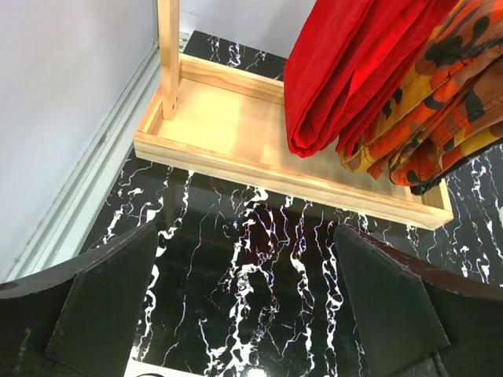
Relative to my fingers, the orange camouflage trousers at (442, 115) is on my right.
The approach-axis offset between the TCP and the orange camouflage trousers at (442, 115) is 21.1 centimeters.
